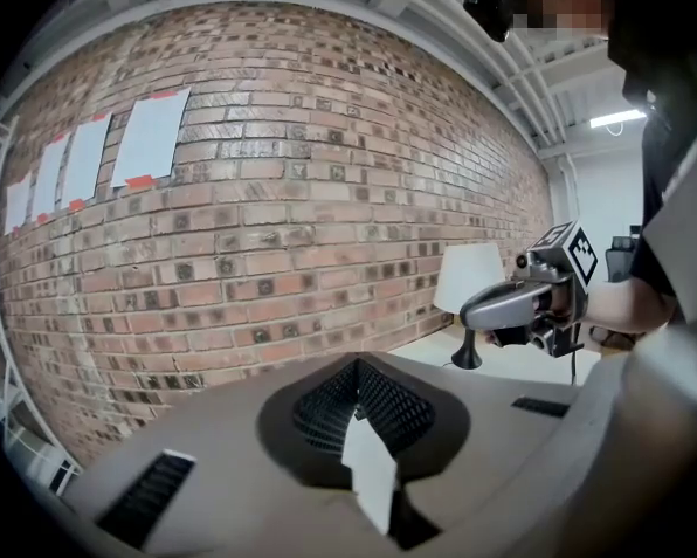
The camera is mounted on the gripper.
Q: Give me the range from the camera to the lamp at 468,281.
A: 38.5 cm
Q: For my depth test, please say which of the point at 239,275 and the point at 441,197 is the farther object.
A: The point at 441,197
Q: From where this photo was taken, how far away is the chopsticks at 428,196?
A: Not visible
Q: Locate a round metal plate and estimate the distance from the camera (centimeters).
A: No round metal plate in this image
